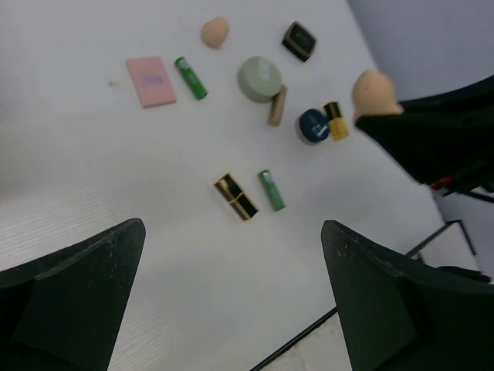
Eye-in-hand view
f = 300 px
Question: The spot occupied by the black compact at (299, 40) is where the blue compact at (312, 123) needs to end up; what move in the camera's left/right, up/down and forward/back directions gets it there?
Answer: Left: 0.6 inches, up: 6.9 inches, forward: 2.0 inches

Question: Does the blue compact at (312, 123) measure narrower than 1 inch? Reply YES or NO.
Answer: NO

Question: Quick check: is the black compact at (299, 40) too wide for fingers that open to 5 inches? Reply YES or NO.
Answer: NO

